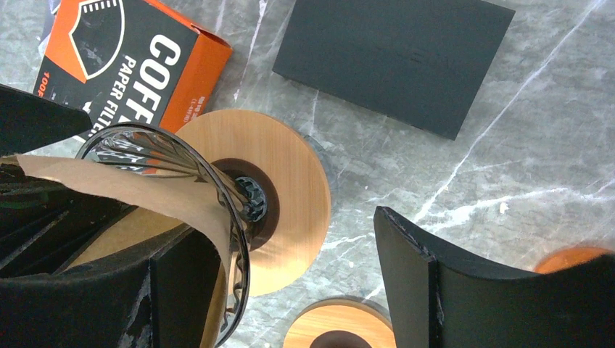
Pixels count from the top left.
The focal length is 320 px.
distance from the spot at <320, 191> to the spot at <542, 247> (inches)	8.2
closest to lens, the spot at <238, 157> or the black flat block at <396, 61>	spot at <238, 157>
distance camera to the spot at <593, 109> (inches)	9.4
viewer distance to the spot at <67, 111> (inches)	7.4
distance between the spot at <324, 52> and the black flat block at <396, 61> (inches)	2.2
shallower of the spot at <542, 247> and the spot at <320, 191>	spot at <320, 191>
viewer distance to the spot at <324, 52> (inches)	10.0
